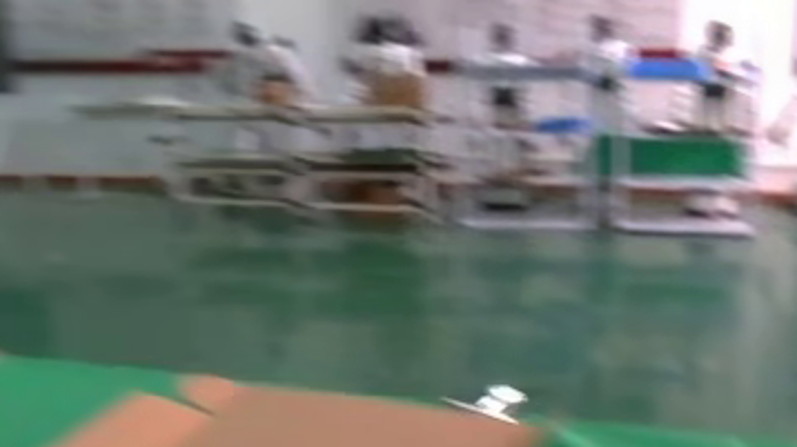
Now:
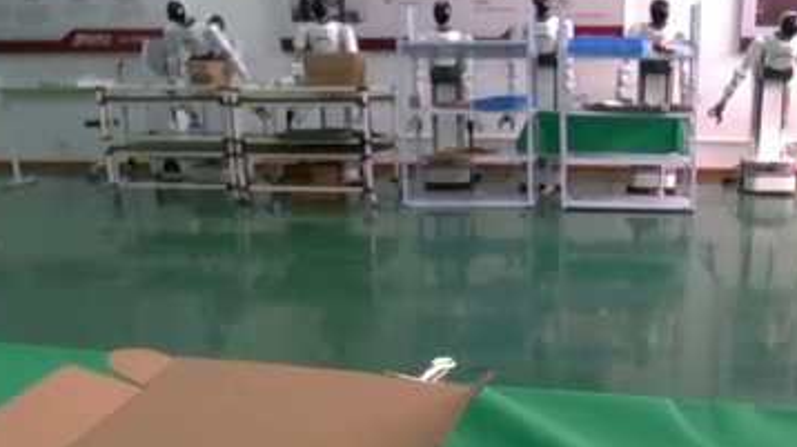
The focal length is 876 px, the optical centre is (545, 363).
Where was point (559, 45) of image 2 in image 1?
[619, 68]
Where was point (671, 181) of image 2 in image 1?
[728, 205]
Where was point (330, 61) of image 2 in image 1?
[392, 82]
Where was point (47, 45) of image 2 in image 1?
[123, 65]
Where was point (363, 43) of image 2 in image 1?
[426, 65]
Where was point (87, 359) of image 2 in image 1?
[157, 383]
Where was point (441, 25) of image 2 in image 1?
[502, 48]
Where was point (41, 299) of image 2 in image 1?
[107, 311]
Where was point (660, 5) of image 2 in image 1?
[719, 29]
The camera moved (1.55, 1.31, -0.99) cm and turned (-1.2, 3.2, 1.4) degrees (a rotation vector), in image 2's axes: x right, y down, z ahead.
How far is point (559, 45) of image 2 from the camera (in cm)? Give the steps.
In image 1: (619, 68)
Lens distortion: small
With the camera's turn undone = (619, 68) rotated by (1.2, -3.2, -1.4) degrees = (563, 47)
Disparity in x = 563 - 559 = 4 px, too small to triangulate
Estimated depth ≈ 489.1 cm
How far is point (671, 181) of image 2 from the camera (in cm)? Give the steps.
In image 1: (728, 205)
Lens distortion: small
With the camera's turn undone = (728, 205) rotated by (1.2, -3.2, -1.4) degrees = (674, 184)
Disparity in x = 674 - 671 = 3 px, too small to triangulate
Estimated depth ≈ 504.8 cm
